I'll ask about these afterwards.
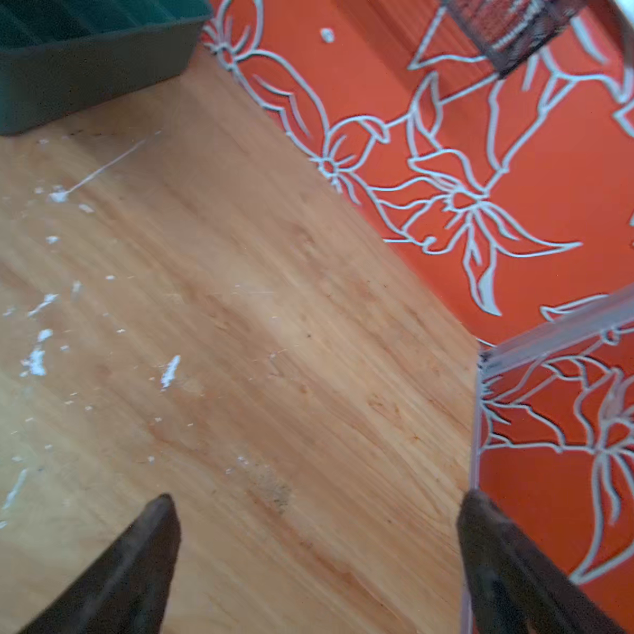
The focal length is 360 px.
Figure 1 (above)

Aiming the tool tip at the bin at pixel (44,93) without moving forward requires 22.9 cm to the left and 10.4 cm up.
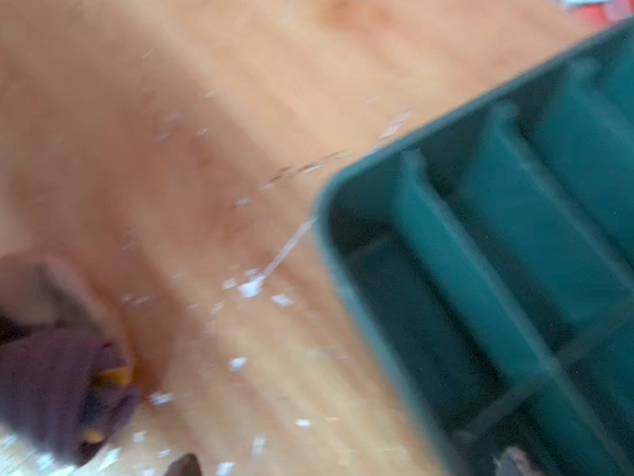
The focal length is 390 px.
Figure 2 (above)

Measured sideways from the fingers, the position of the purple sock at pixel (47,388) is 13.5 cm to the left.
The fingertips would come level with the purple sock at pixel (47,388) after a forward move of 7.0 cm.
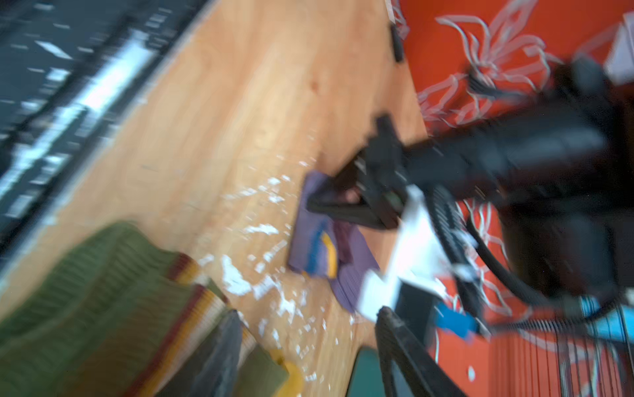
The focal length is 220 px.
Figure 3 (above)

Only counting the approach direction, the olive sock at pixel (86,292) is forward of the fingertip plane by 1.3 cm.
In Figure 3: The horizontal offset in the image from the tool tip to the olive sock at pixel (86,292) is 10.5 cm to the left.
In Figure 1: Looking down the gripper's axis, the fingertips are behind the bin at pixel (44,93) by 28.4 cm.
